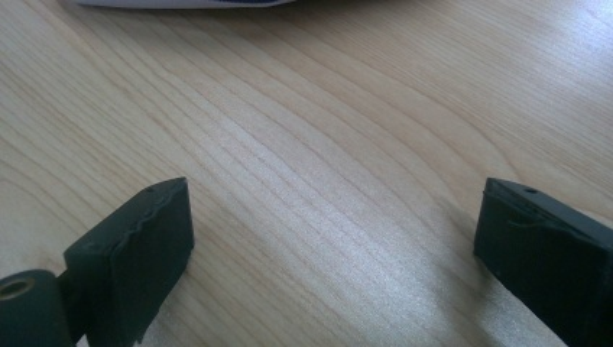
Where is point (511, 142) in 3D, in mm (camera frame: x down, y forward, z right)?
(-12, 115, 76)

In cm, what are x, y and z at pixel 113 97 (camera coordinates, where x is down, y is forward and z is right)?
(-3.1, 12.6, -7.8)

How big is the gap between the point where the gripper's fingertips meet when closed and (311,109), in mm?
36

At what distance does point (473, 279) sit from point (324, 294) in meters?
0.045

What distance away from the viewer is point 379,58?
13.5cm

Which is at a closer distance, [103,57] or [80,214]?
[80,214]

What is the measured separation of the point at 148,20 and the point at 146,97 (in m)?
0.048

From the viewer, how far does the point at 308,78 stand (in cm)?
13.0

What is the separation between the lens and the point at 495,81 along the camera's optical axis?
5.07 inches

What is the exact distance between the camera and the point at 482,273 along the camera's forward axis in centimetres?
9.4

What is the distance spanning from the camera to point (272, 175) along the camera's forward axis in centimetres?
10.9

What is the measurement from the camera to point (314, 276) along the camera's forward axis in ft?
0.307

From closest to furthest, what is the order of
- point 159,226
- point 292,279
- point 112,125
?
point 159,226
point 292,279
point 112,125

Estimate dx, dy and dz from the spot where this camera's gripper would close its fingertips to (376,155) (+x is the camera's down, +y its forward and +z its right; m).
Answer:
(-0.015, 0.000, 0.017)

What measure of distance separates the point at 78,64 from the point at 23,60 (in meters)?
0.025

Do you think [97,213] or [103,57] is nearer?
[97,213]

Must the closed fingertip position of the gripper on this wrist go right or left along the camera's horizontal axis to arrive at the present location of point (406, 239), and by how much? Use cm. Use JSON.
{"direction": "right", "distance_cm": 2.3}

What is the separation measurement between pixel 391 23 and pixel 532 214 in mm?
111

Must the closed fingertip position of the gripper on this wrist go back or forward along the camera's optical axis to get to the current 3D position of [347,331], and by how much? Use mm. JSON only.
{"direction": "back", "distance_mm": 26}

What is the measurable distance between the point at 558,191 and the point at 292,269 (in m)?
0.094

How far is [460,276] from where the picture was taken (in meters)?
0.093

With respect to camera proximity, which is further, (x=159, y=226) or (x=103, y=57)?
(x=103, y=57)

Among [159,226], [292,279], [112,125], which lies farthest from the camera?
[112,125]

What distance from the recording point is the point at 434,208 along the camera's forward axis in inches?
4.07

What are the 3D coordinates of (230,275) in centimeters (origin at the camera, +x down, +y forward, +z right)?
(3.0, 9.4, -2.2)

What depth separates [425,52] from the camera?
0.449ft
